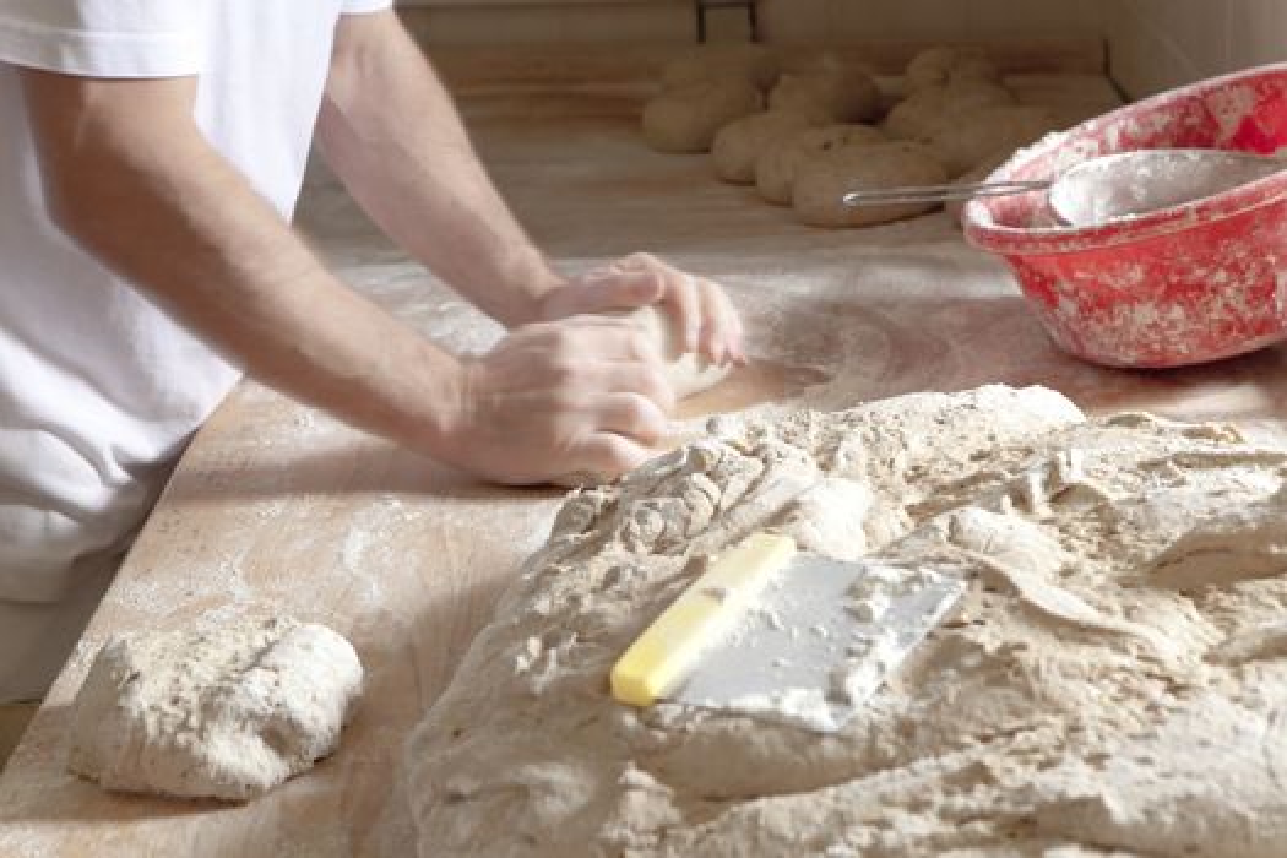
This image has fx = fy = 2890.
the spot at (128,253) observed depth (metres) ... 1.5
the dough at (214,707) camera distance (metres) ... 1.3
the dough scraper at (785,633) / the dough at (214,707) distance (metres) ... 0.3
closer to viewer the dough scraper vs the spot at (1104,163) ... dough scraper
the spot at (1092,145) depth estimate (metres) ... 1.7
